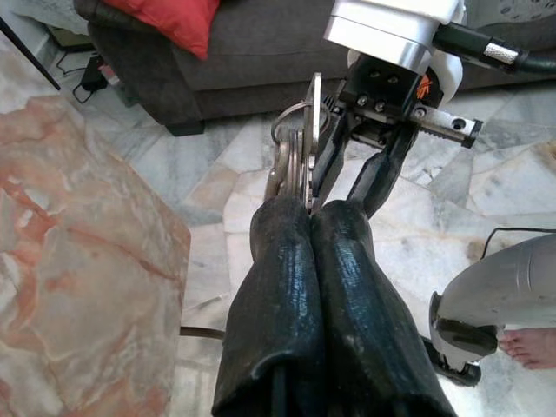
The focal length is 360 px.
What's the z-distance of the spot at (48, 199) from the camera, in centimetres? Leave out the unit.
44.1
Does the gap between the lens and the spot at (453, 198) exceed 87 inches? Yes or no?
No.
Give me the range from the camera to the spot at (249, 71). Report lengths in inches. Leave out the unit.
39.9
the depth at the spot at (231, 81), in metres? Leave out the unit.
1.050
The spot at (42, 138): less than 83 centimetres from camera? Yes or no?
Yes.
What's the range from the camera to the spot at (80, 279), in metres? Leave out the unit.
0.475
